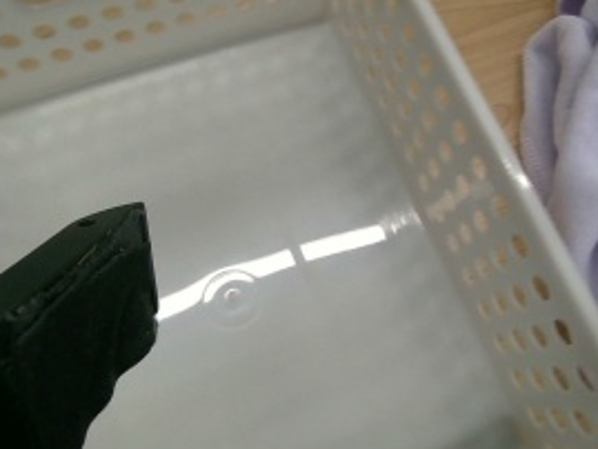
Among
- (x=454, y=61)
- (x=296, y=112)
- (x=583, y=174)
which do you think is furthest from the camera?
(x=296, y=112)

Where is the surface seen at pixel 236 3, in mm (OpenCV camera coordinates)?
(-30, -108, 235)

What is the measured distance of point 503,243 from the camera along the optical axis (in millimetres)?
165

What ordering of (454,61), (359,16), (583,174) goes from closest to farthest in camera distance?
(454,61) < (583,174) < (359,16)

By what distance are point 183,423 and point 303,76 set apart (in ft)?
0.567

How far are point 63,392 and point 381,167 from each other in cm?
19.0

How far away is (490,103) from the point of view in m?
0.248

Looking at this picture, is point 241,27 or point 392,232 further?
point 241,27

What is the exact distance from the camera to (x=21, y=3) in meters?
0.202

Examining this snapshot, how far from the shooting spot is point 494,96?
0.249 metres

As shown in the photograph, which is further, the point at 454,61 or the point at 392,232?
the point at 392,232

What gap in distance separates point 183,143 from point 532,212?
16.5 centimetres

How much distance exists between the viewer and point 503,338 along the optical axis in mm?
188

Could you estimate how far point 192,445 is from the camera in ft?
0.666

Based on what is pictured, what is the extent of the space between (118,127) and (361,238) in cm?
13.0

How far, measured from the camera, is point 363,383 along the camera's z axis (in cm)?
20.8

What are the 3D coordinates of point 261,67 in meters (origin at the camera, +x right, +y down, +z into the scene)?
(-0.019, -0.082, 0.252)

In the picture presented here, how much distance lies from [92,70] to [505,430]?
253 mm

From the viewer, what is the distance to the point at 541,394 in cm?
17.3

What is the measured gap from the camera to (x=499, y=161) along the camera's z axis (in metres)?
0.153

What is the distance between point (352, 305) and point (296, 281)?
0.090 ft

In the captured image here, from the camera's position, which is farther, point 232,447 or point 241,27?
point 241,27

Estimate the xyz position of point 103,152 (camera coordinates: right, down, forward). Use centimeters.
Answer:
(-9.3, -3.5, 24.0)
